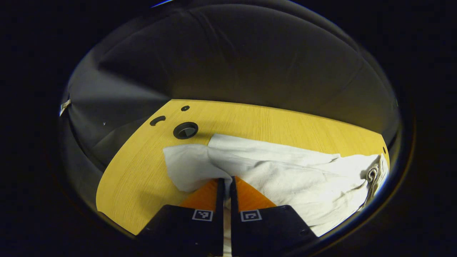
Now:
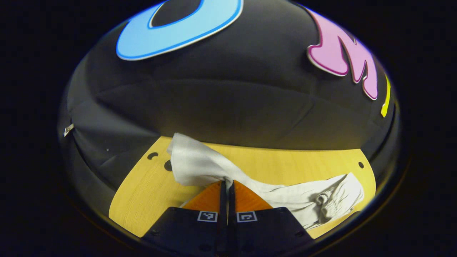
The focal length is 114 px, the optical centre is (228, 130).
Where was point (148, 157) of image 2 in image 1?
[151, 123]
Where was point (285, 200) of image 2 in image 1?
[344, 176]
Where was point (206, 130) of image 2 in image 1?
[243, 76]
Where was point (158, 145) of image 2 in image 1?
[167, 107]
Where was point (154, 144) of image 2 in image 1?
[162, 107]
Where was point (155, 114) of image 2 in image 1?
[169, 57]
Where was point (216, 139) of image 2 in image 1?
[253, 94]
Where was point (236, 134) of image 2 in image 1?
[284, 85]
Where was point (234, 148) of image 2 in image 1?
[272, 110]
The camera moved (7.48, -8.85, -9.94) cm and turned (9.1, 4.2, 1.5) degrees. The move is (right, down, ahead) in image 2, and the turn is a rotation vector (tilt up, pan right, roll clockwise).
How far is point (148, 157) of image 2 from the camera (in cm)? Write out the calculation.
Match in image 1: (151, 123)
Lens distortion: too large to triangulate
Estimated depth ~ 33.3 cm
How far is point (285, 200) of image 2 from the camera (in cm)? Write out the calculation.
Match in image 1: (344, 176)
Lens distortion: too large to triangulate
Estimated depth ~ 21.2 cm
